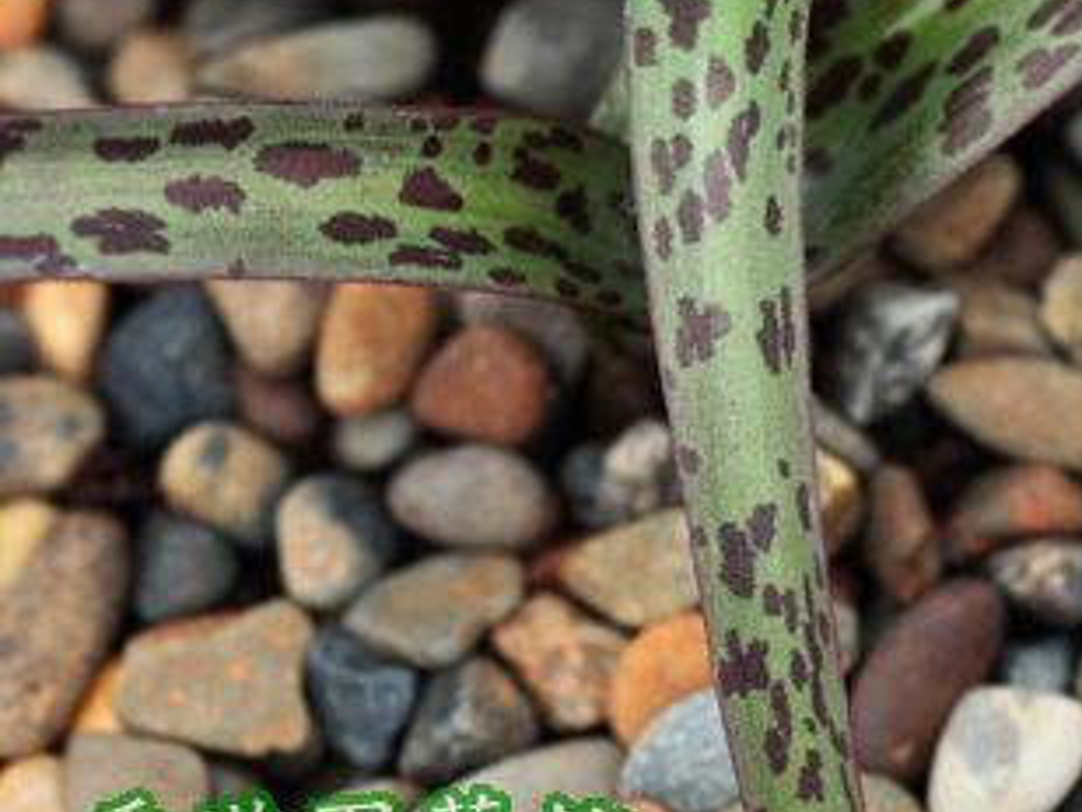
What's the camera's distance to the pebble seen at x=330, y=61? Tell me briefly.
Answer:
Looks like 33.4 cm.
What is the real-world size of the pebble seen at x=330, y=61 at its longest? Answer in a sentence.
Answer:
I make the pebble seen at x=330, y=61 about 1.8 cm.
